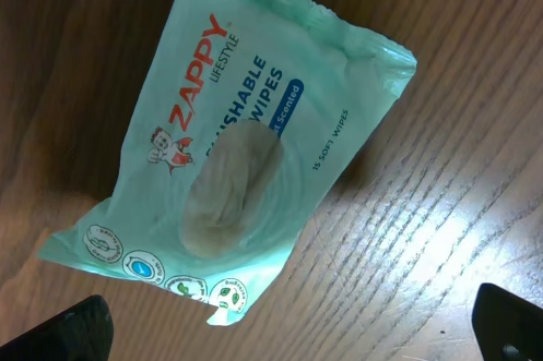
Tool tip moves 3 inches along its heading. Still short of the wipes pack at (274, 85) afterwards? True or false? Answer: false
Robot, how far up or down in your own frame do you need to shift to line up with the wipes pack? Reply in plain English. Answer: Estimate: 2.2 inches up.
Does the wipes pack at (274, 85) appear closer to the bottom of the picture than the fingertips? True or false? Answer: False.
